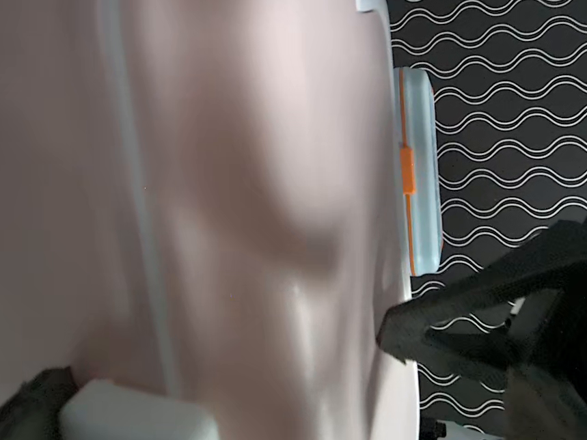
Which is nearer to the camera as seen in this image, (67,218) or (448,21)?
(67,218)

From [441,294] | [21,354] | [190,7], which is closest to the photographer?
[190,7]

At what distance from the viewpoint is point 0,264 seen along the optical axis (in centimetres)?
10.2

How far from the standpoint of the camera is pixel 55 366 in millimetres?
104

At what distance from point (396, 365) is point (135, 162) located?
138mm

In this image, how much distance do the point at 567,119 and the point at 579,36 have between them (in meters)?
0.113

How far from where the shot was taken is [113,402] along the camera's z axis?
9.5cm

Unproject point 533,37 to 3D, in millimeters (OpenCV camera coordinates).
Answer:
(359, -257, 650)

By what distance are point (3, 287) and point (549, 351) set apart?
0.581 ft

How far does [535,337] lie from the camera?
0.176m

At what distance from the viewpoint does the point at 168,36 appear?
0.076 meters

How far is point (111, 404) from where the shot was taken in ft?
0.311

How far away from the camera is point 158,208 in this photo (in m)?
0.085

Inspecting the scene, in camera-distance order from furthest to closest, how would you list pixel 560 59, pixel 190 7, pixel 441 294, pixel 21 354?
pixel 560 59 > pixel 441 294 > pixel 21 354 > pixel 190 7

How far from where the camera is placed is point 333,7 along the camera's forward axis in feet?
0.358

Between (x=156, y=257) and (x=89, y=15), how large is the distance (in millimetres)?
42

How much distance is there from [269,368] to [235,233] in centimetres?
2.7

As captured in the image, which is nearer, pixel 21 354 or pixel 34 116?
pixel 34 116

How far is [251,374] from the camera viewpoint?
9.7cm

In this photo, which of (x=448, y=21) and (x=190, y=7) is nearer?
(x=190, y=7)

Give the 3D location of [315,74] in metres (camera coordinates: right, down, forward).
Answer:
(0.005, -0.030, 0.097)

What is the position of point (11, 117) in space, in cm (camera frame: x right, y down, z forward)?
(-5.6, -2.0, 8.9)

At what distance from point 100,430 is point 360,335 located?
0.072m
